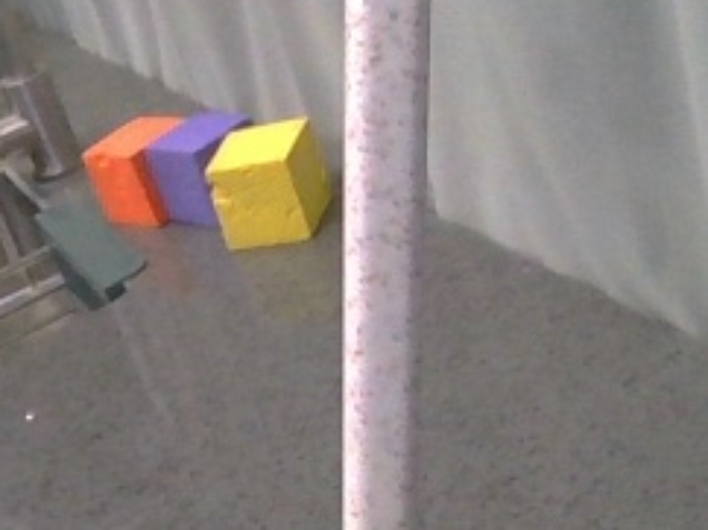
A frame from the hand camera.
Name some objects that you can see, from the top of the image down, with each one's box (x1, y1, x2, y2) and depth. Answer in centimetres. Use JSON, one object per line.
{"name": "purple cube", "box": [146, 111, 249, 228], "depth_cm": 78.9}
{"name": "yellow cube", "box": [205, 117, 331, 249], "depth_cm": 73.3}
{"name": "orange cube", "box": [85, 117, 184, 225], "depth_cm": 82.3}

